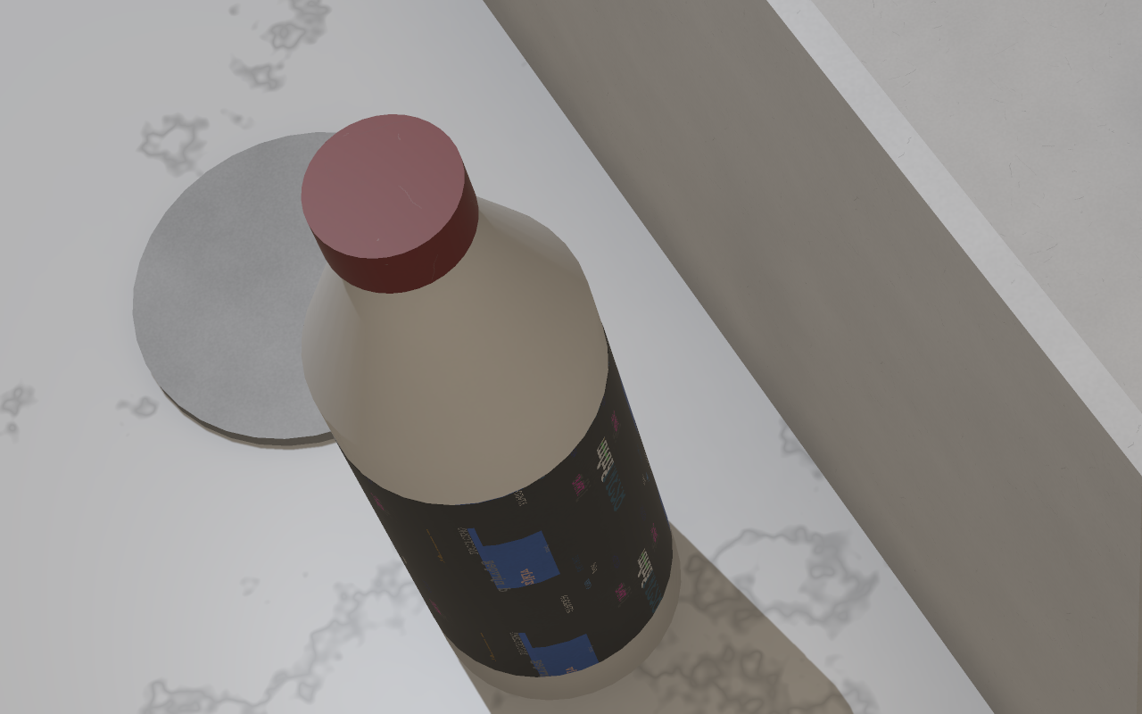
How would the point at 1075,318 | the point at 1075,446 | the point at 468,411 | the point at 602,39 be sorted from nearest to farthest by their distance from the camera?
1. the point at 1075,446
2. the point at 468,411
3. the point at 602,39
4. the point at 1075,318

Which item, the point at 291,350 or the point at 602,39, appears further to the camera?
the point at 291,350

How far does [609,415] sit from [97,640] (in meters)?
0.173

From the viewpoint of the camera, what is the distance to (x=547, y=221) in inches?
28.06

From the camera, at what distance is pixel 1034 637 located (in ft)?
1.801

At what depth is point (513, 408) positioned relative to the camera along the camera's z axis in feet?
1.761

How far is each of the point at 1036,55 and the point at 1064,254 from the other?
5.8cm

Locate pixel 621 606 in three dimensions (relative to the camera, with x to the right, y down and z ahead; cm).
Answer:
(1.1, 5.5, 62.4)

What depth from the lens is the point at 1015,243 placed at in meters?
0.684

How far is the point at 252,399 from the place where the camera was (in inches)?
27.50

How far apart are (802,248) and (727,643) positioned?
0.136m

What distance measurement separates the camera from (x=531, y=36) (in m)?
0.707

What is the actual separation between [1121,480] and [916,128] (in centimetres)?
28.6

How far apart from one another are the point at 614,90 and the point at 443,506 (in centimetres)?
12.8

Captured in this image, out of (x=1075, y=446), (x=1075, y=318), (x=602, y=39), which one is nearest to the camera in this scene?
(x=1075, y=446)

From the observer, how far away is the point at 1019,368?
0.447 m

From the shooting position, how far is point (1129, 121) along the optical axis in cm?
69.4

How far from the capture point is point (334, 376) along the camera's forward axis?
541 millimetres

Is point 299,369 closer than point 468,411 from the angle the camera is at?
No

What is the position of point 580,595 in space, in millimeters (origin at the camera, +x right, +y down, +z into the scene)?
(2, 51, 607)

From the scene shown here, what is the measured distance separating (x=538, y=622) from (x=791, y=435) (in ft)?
0.310

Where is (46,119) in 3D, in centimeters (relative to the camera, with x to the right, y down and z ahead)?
(-14.0, -6.3, 75.4)

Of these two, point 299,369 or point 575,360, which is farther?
point 299,369
